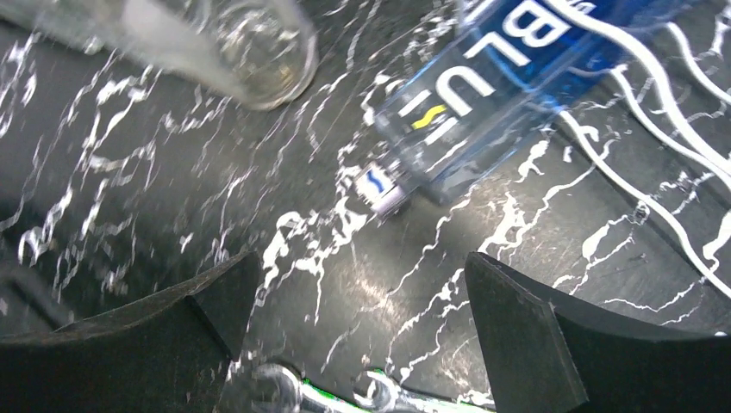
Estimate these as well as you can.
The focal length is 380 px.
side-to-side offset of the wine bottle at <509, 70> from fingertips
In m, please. right: 0.080
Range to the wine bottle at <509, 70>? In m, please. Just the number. 0.197
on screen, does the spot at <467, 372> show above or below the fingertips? below
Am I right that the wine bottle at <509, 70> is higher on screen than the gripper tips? yes
